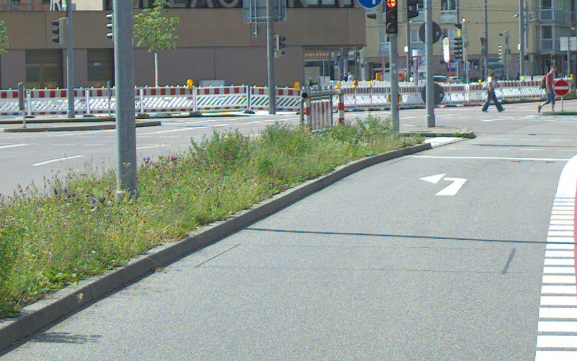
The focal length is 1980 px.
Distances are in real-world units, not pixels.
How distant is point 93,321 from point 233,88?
67.5 m

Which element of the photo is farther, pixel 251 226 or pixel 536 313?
pixel 251 226

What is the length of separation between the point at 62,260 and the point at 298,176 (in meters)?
12.1

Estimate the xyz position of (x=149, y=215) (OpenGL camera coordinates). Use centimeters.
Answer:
(-123, -31, -1761)

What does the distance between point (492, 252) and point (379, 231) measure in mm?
2287

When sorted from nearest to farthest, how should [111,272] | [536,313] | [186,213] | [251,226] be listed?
[536,313]
[111,272]
[186,213]
[251,226]

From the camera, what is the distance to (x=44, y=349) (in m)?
11.2

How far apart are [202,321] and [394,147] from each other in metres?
21.9

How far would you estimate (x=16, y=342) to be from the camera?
1101cm

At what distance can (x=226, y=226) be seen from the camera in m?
18.5

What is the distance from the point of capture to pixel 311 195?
23.7 m

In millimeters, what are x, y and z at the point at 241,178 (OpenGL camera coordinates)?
(-510, 21, -21323)

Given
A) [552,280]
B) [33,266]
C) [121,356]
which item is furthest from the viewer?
[552,280]

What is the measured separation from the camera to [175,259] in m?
15.8

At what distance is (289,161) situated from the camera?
85.1ft

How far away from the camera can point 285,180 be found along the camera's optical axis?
24377 mm

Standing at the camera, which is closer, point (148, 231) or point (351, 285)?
point (351, 285)

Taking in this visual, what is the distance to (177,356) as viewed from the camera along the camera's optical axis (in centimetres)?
1100

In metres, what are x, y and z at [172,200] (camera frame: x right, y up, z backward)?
(-1.11, -0.19, -19.13)

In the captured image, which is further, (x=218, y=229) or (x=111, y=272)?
(x=218, y=229)

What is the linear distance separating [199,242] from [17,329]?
5.85 metres

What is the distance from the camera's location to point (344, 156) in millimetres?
29690

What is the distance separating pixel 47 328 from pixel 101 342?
437 mm
